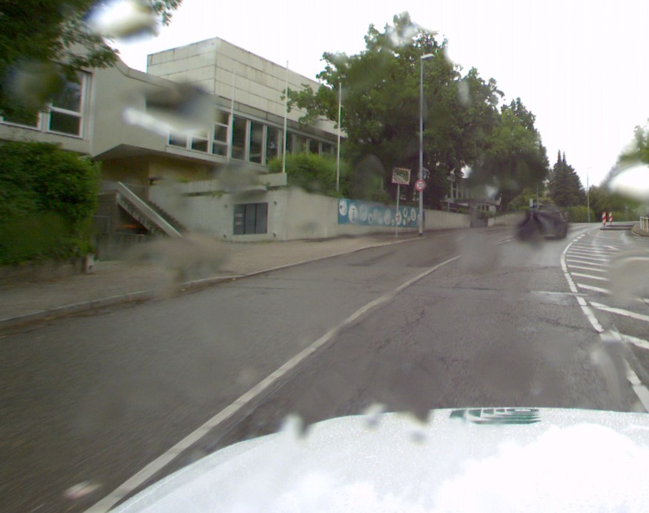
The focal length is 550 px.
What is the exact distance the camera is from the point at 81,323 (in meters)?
8.71

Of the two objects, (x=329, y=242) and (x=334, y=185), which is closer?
(x=329, y=242)

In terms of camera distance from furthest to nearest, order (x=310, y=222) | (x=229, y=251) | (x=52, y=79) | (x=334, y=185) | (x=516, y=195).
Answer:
1. (x=516, y=195)
2. (x=334, y=185)
3. (x=310, y=222)
4. (x=229, y=251)
5. (x=52, y=79)

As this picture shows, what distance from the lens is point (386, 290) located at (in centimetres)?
1040

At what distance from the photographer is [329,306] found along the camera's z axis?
9062 mm

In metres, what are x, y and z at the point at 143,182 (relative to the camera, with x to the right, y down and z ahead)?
(-9.78, -4.39, 36.05)

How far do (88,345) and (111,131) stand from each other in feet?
90.5

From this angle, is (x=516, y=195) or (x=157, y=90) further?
(x=516, y=195)

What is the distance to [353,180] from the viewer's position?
3221 centimetres

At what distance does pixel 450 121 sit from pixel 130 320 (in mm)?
28004

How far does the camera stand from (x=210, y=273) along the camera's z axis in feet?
45.5

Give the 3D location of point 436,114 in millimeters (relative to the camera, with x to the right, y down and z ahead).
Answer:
(6927, -8633, 32823)

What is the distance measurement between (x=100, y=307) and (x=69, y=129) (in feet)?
61.6

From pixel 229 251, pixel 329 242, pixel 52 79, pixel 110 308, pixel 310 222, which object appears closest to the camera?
pixel 110 308

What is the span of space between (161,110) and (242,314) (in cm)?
2859

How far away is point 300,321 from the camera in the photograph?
26.2ft

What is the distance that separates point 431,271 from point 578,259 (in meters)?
4.85

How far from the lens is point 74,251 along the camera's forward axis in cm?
1383

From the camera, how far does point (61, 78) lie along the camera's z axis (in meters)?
14.3

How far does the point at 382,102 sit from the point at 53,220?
77.0 feet

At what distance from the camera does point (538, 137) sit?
58.7 m

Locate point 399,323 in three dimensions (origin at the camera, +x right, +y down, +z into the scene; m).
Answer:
(1.04, 0.88, 7.43)

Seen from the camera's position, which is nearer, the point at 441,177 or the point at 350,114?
the point at 350,114
